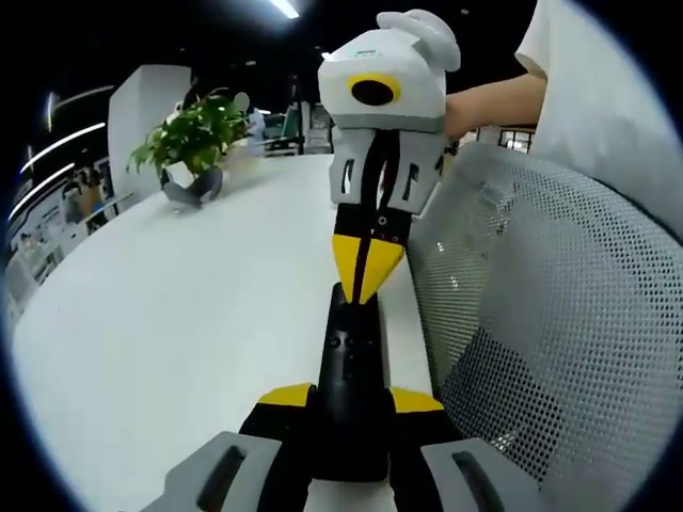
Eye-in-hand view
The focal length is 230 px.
Tell me how far into the scene point (220, 358) sits, measured from the camera.
135 mm

Camera distance of point (329, 325)?
148 mm

Can you tell me which is farther away, point (445, 277) or point (266, 216)?
point (266, 216)

How much distance lies between point (445, 277) and point (208, 291), point to point?
244 mm

